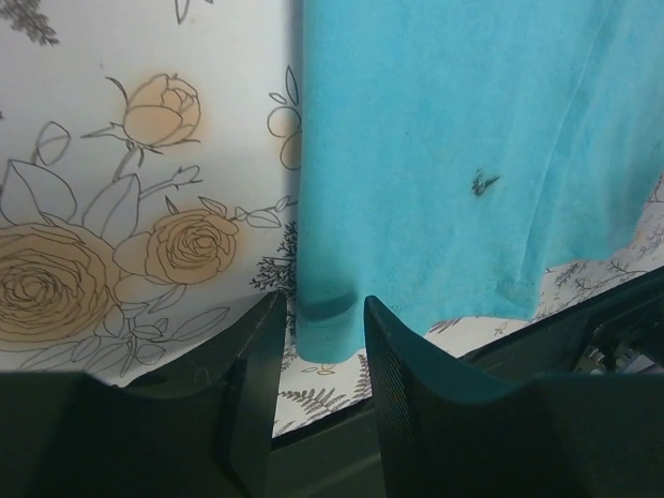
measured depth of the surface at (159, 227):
12 cm
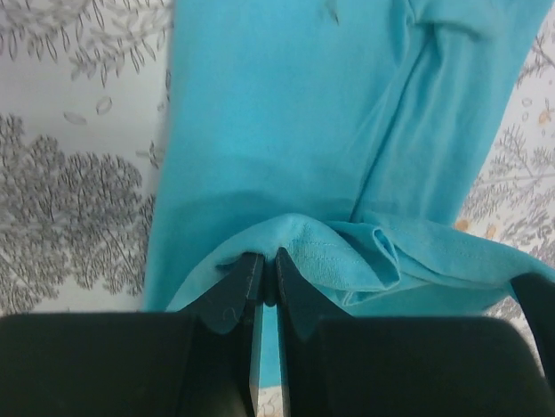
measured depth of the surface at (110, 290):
17 cm
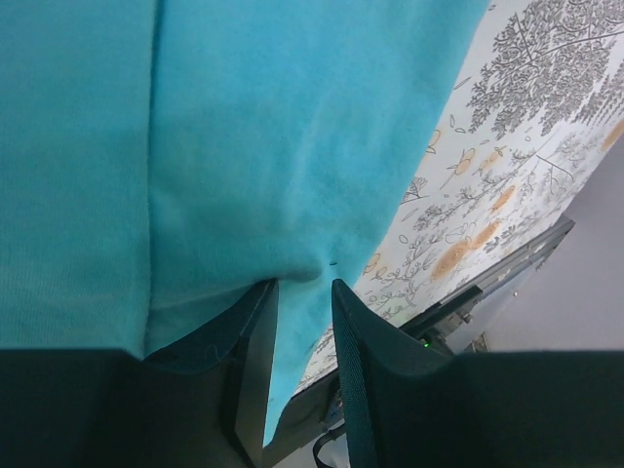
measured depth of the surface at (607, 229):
44 cm
